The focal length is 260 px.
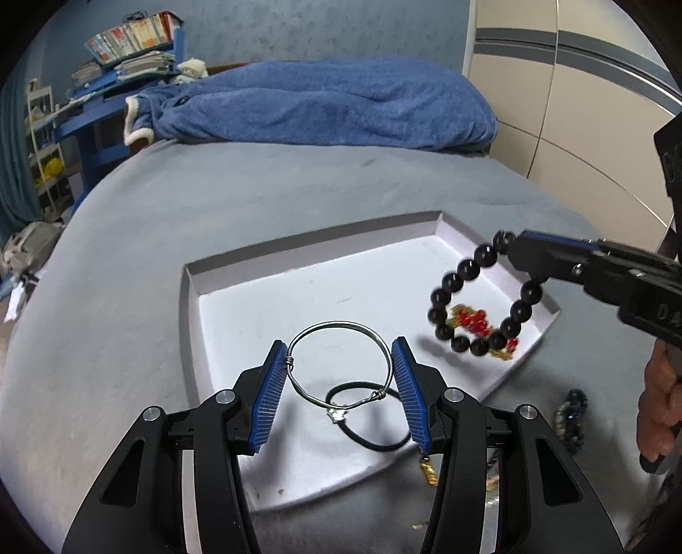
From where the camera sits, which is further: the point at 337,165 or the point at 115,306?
the point at 337,165

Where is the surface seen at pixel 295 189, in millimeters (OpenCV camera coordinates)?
(-76, -151, 410)

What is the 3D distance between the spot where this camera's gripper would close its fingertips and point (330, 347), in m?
0.06

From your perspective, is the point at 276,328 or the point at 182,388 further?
the point at 276,328

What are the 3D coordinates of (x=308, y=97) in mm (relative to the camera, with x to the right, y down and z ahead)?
(-110, -618, 720)

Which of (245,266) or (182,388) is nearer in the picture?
(182,388)

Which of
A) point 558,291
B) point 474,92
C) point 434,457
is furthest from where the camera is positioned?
point 474,92

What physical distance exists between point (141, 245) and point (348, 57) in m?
1.68

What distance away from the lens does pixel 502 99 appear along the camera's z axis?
1.15 meters

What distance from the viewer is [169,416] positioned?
0.06 meters

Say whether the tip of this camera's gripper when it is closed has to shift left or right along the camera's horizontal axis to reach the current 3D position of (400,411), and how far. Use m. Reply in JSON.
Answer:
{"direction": "right", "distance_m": 0.039}

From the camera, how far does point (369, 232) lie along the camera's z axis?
0.27 meters

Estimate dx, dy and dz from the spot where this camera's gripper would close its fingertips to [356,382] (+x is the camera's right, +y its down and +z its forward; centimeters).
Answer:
(1.1, 3.3, 3.6)

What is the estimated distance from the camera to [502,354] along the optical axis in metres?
0.18

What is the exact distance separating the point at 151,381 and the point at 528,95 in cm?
189.4

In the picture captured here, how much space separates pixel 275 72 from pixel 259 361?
1.12 metres

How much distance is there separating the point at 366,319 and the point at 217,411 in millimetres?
157

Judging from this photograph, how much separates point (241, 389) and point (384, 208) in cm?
35.2

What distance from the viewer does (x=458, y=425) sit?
0.06 m

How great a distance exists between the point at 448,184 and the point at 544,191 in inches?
18.20

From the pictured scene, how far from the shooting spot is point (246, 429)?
0.06m

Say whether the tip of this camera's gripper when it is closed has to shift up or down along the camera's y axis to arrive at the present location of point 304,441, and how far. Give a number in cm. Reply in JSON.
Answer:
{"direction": "down", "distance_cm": 6.1}

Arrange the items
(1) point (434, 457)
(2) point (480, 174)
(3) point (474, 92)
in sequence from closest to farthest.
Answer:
(1) point (434, 457) → (2) point (480, 174) → (3) point (474, 92)

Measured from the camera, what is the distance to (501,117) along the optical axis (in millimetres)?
1227

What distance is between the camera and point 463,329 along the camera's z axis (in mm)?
209

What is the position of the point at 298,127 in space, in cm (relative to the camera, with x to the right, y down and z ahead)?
(-14.0, -50.1, 74.2)

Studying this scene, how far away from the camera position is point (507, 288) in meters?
0.24
